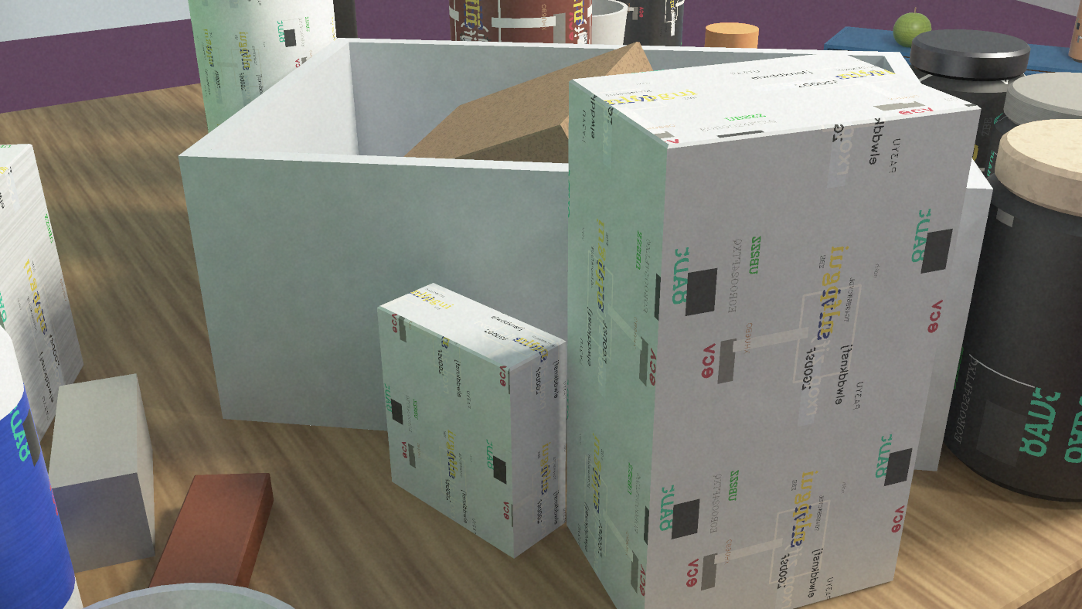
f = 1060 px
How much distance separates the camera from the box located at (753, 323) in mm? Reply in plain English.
Around 294 mm.
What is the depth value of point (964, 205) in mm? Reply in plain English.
It's roughly 372 mm from the lens.
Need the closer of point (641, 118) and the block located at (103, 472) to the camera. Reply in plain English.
That would be point (641, 118).
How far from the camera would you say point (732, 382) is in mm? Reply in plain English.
I'd say 301 mm.
